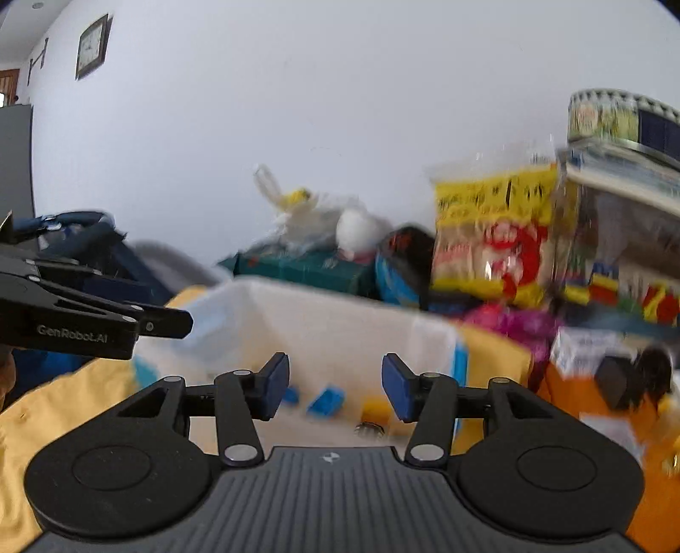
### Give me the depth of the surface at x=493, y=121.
20.0 in

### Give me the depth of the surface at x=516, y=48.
16.5 in

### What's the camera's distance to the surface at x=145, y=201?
37.0 in

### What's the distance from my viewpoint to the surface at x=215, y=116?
29.4 in

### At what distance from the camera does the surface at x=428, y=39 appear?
19.5 in

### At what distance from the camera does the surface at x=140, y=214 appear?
38.2 in

